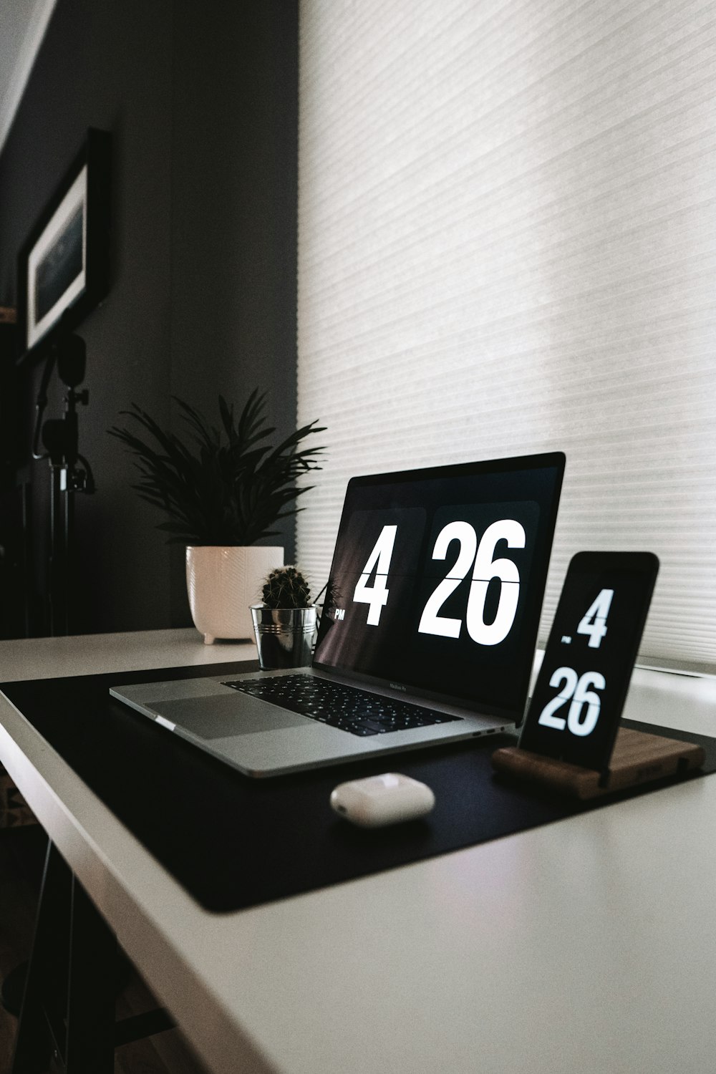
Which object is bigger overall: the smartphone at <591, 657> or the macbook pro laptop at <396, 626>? I think the macbook pro laptop.
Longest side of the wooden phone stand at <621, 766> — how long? It's 12.8 cm long.
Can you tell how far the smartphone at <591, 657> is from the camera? Roughly 62.7 cm from the viewpoint.
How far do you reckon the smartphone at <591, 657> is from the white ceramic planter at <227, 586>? Approximately 66.3 cm.
